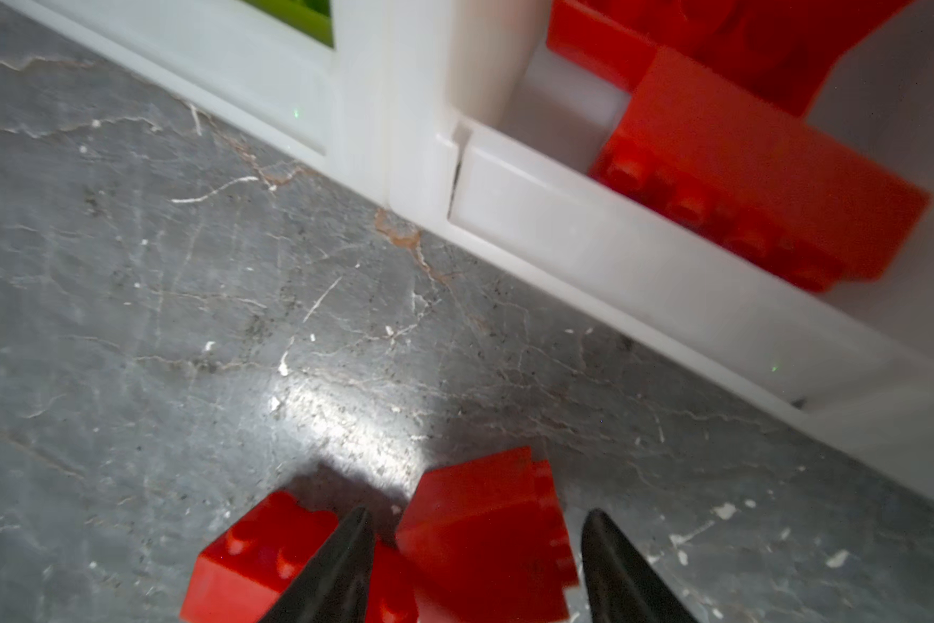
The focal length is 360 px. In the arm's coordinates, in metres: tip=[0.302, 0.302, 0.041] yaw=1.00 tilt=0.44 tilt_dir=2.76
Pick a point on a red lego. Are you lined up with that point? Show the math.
Red lego: pixel (481, 534)
Going straight down, the gripper lands at: (488, 525)
Gap right in the picture ≈ -0.001 m
Gap up in the picture ≈ -0.001 m
Picture right, in the arm's axes = (cos(yaw), sin(yaw)) = (cos(1.00), sin(1.00)) = (0.540, 0.841)
Picture up, in the arm's axes = (-sin(yaw), cos(yaw)) = (-0.841, 0.540)
Move = gap right × picture right + gap up × picture up = -0.001 × (0.540, 0.841) + (-0.001) × (-0.841, 0.540) = (0.000, -0.001) m
Goal = tip + move = (0.302, 0.302) + (0.000, -0.001) = (0.302, 0.301) m
Distance to move = √(0.000² + (-0.001)²) = 0.001 m
Lined up (within 0.02 m)? 0.001 < 0.02, so yes
